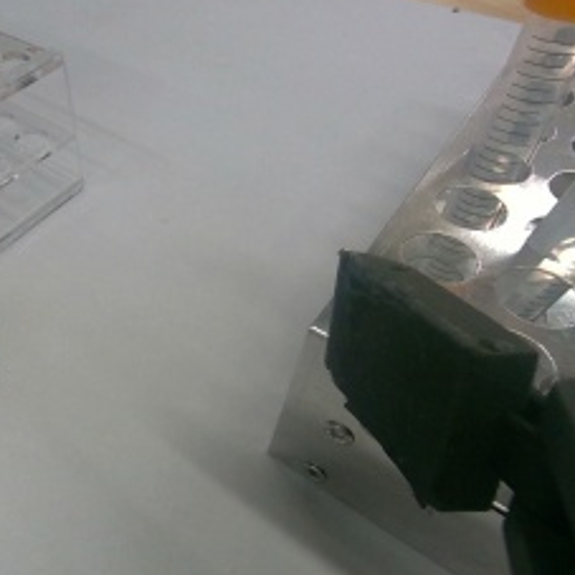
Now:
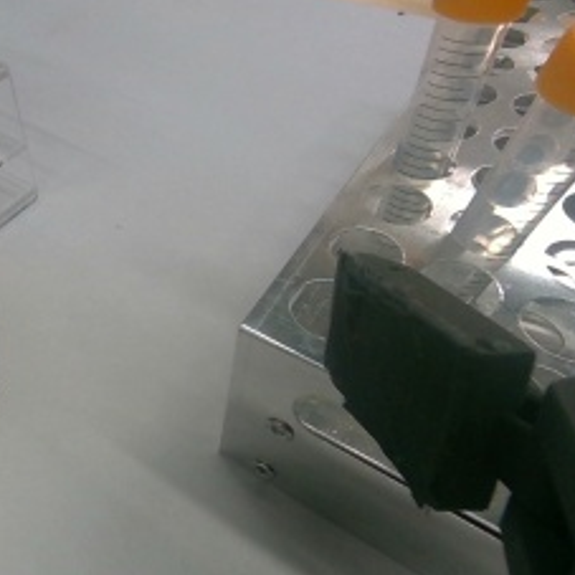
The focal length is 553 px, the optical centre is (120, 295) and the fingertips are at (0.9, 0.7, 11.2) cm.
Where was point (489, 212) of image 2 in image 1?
[572, 220]
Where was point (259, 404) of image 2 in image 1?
[318, 406]
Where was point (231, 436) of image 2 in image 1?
[283, 438]
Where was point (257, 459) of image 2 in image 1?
[308, 462]
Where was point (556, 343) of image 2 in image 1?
out of view
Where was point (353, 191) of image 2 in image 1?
[423, 194]
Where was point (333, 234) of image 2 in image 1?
[402, 239]
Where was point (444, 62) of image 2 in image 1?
[531, 62]
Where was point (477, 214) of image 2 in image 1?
[558, 222]
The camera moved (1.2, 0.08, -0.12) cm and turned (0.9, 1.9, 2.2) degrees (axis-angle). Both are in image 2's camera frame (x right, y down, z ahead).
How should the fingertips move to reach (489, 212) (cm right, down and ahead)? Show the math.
Match in image 1: (572, 220)
Lens distortion: small
Corrected for the turn = (572, 220) rotated by (-0.9, -1.9, -2.2) degrees = (538, 214)
Parallax in x = 538 - 489 = 49 px
Pixels from centre = 538 - 120 = 418 px
Depth = (focal length * move right - pixels from centre * move ahead) / parallax = (553 * 1.2 - 418 * (-0.12)) / 49 = (663.6 - (-50.16)) / 49 = 713.76 / 49 = 14.6 cm
Right of the camera = (x - centre x) * depth / focal length = (489 - 120) * 14.6 / 553 = 9.7 cm
Down from the camera = (y - centre y) * depth / focal length = (212 - 295) * 14.6 / 553 = -2.2 cm
From the fingertips = (right, down, depth) - fingertips = (9.7, -2.2, 14.6) - (0.9, 0.7, 11.2) = (8.8, -2.9, 3.4) cm
Between the fingers? no
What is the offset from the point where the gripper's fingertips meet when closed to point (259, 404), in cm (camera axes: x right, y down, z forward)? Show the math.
Match in image 1: (318, 406)
Lens distortion: small
Corrected for the turn = (318, 406) rotated by (-0.9, -1.9, -2.2) degrees = (302, 406)
Parallax in x = 302 - 259 = 43 px
Pixels from centre = 302 - 120 = 182 px
Depth = (focal length * move right - pixels from centre * move ahead) / parallax = (553 * 1.2 - 182 * (-0.12)) / 43 = (663.6 - (-21.84)) / 43 = 685.44 / 43 = 15.9 cm
Right of the camera = (x - centre x) * depth / focal length = (259 - 120) * 15.9 / 553 = 4.0 cm
Down from the camera = (y - centre y) * depth / focal length = (404 - 295) * 15.9 / 553 = 3.1 cm
From the fingertips = (right, down, depth) - fingertips = (4.0, 3.1, 15.9) - (0.9, 0.7, 11.2) = (3.1, 2.4, 4.7) cm
Between the fingers? no
